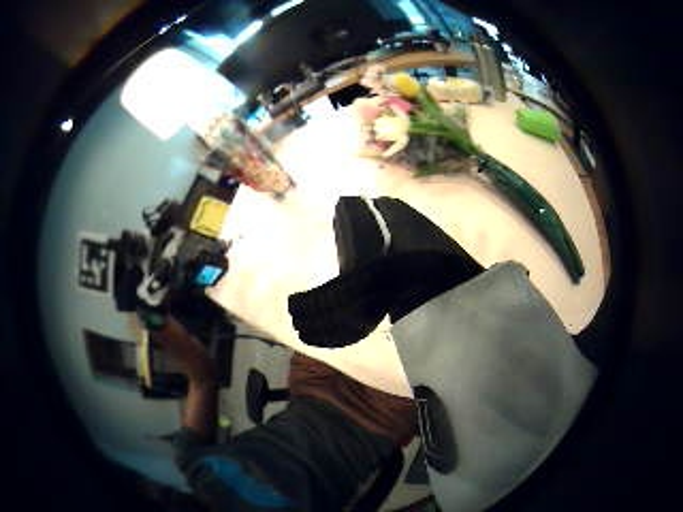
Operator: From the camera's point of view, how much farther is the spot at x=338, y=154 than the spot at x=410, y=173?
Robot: 0.122 m
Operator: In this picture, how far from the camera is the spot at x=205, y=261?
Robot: 0.440 m
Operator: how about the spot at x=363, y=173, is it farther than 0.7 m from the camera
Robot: no
